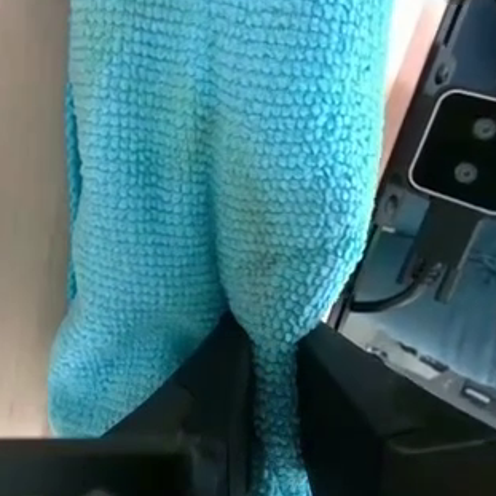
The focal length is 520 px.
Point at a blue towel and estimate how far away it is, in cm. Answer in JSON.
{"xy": [230, 42], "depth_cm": 8.3}
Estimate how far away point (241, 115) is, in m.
0.084
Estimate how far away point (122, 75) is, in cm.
8.7
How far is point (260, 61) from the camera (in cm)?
8.2
